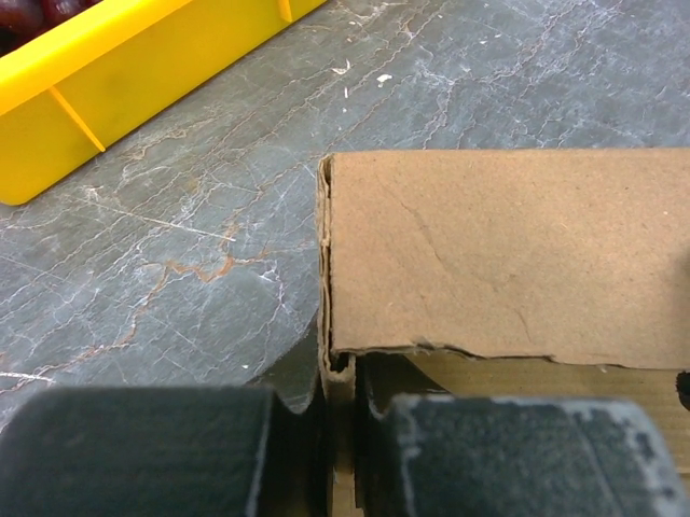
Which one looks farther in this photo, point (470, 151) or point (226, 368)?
point (226, 368)

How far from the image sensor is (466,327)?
7.8 centimetres

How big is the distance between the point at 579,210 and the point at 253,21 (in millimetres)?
209

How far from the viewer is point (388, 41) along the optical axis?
24.5 centimetres

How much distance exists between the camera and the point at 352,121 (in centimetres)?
21.8

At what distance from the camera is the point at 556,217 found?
87 millimetres

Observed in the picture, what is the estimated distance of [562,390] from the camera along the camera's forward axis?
150 millimetres

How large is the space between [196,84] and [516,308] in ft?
0.70

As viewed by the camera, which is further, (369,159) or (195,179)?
(195,179)

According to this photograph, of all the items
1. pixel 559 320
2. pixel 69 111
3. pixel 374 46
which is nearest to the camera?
pixel 559 320

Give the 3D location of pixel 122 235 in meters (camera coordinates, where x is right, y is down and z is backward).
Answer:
(-0.105, -0.011, -0.192)

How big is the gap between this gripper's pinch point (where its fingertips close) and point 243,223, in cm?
7.4

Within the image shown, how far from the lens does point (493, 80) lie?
8.99 inches

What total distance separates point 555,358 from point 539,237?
0.02 meters

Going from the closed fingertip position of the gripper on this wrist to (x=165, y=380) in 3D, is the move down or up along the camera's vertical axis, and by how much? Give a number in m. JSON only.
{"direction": "down", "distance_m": 0.027}

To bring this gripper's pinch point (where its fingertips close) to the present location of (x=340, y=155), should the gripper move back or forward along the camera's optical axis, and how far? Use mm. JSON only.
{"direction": "back", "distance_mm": 53}

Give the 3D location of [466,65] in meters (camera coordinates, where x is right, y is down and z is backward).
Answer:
(0.064, -0.108, -0.234)

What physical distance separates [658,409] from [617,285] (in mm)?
100

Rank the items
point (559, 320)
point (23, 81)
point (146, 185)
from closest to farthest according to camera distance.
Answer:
point (559, 320)
point (23, 81)
point (146, 185)

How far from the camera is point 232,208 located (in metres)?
0.20

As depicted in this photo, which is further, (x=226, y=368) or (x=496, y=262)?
(x=226, y=368)

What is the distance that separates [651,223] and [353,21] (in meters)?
0.23

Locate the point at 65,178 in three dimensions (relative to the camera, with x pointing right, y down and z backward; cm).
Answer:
(-14.2, -4.0, -20.8)

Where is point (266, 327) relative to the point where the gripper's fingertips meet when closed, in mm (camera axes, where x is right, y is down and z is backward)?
(-32, 8, -21)

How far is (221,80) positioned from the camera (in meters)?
0.23

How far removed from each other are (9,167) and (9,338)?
73 millimetres

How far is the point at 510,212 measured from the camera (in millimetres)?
87
